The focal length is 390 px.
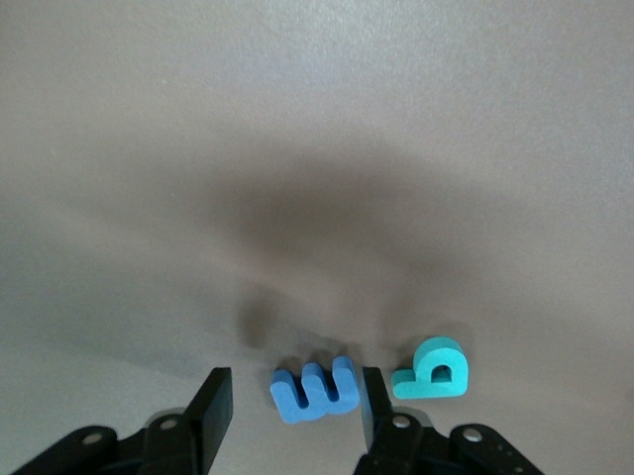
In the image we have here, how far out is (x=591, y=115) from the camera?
130mm

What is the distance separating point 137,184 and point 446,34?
4.63 inches

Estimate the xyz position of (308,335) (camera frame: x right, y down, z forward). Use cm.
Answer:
(-0.5, 3.9, 16.1)

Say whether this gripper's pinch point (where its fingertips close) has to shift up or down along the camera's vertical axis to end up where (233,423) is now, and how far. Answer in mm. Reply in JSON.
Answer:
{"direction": "down", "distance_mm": 22}

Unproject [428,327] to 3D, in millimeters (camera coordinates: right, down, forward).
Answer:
(45, 35, 159)

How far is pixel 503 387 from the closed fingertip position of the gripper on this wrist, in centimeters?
9.2

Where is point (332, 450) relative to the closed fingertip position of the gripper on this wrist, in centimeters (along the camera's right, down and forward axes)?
(1.6, 3.8, 1.8)

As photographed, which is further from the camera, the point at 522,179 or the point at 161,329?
the point at 161,329

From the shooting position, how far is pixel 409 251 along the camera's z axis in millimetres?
147

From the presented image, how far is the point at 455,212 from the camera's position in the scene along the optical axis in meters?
0.142

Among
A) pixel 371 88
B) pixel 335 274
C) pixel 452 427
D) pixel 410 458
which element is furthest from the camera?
pixel 452 427

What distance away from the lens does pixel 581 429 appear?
0.580 ft

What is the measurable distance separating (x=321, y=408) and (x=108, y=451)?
0.282 ft

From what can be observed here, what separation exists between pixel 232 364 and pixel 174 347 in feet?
0.083

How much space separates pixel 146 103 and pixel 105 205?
0.041 meters

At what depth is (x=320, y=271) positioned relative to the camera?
0.150m

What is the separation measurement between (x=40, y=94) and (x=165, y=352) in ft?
0.353

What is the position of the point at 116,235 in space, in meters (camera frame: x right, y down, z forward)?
(-0.078, -0.003, 0.146)

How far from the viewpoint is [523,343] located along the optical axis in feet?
0.529

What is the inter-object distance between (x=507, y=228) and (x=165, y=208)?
0.128m

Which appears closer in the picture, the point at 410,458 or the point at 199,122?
the point at 410,458

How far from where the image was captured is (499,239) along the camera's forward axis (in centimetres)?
14.5

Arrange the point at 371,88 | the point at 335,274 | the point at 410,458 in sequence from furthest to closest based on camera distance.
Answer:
the point at 335,274 → the point at 371,88 → the point at 410,458

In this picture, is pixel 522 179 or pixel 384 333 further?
pixel 384 333

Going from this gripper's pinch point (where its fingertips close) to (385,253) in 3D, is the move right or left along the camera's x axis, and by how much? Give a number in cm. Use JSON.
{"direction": "right", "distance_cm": 3.6}

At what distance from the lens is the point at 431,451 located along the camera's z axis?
0.351 feet

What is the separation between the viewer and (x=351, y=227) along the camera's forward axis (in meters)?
0.144
